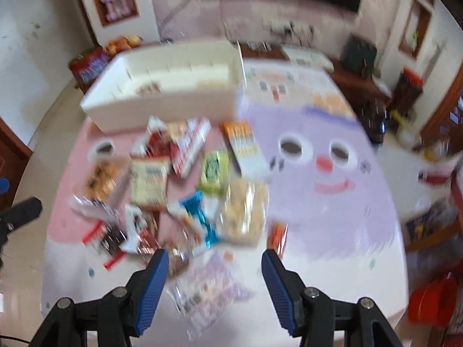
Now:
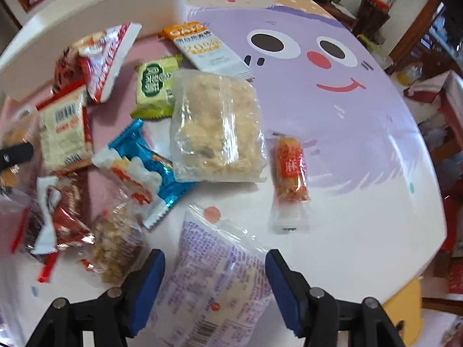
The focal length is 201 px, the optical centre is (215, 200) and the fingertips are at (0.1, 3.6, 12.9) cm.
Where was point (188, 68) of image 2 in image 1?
[234, 165]
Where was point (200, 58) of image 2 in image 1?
[243, 158]
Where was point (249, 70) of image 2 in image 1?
[270, 173]
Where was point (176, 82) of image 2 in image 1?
[225, 178]
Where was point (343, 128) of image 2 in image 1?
[325, 218]
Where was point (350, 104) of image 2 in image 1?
[337, 201]
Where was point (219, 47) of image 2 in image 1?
[256, 152]
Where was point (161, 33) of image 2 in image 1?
[221, 126]
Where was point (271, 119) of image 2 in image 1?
[275, 207]
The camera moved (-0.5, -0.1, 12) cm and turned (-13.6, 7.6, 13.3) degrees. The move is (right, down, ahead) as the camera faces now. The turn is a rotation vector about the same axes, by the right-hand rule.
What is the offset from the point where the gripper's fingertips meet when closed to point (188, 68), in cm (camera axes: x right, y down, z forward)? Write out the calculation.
Same point in image 1: (234, 165)
Lens distortion: too large to triangulate
Estimated depth: about 15.9 cm
Right of the camera: about -2.5 cm
Down from the camera: about -12.5 cm
From the fingertips = (right, down, depth) - fingertips = (-2.5, -12.5, 15.9) - (0.1, 3.6, 12.9) = (-2.6, -16.1, 3.0) cm
If I closed now, would that point be between the fingertips? no
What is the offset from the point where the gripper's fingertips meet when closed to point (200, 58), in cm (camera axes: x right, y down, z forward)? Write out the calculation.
Same point in image 1: (243, 158)
Lens distortion: too large to triangulate
Estimated depth: about 14.8 cm
Right of the camera: about -1.3 cm
Down from the camera: about -12.8 cm
From the fingertips = (right, down, depth) - fingertips = (-1.3, -12.8, 14.8) - (0.1, 3.6, 12.9) = (-1.4, -16.4, 1.9) cm
If I closed now, would that point be between the fingertips? no
